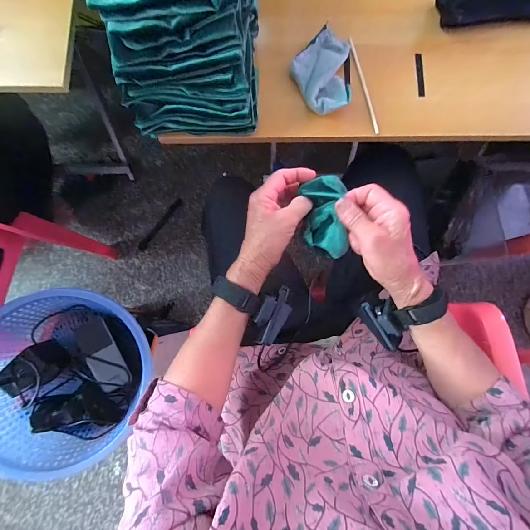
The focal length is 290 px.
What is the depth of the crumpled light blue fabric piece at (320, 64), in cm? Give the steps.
Edges: (324, 25), (323, 115)
Physical size ≈ 13.6 cm
Size in pixels = sqrt((324 - 323)^2 + (115 - 25)^2) = 90 px
Distance = focal length * physical size / size in pixels = 290 * 13.6 / 90 = 43.8 cm
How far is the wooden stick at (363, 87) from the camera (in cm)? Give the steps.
Edges: (349, 38), (378, 135)
Physical size ≈ 15.7 cm
Size in pixels = sqrt((378 - 349)^2 + (135 - 38)^2) = 101 px
Distance = focal length * physical size / size in pixels = 290 * 15.7 / 101 = 45.1 cm
